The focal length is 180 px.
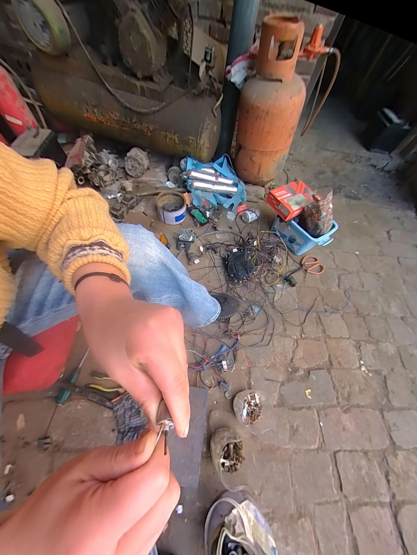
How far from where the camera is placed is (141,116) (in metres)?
0.85

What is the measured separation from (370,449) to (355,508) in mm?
159

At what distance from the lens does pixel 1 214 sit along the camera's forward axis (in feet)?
0.65

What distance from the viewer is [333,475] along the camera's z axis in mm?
549

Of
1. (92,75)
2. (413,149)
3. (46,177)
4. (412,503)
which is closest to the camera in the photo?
(46,177)

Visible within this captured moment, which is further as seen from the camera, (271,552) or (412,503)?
(412,503)

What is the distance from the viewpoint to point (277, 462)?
55.4 centimetres

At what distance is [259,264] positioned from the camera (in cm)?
85.8

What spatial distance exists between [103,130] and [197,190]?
23.34 inches

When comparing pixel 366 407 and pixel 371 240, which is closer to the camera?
pixel 366 407

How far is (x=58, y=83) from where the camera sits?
2.724 ft

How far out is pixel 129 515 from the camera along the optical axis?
108 mm

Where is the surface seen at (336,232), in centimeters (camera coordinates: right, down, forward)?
(73.2, -25.6, 104.6)

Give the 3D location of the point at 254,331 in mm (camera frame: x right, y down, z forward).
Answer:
(186, 217, 740)

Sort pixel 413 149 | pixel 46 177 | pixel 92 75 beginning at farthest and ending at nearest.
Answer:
1. pixel 413 149
2. pixel 92 75
3. pixel 46 177

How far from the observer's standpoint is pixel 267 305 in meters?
0.80

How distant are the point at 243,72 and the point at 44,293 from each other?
1.22 metres

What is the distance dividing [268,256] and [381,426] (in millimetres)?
718

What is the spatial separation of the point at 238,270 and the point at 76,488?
74.5cm

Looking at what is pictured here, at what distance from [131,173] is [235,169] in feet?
2.00

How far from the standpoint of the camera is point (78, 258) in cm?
19.9

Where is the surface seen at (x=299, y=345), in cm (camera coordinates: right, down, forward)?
(36.6, 27.4, 73.5)

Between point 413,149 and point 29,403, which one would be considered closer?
point 29,403
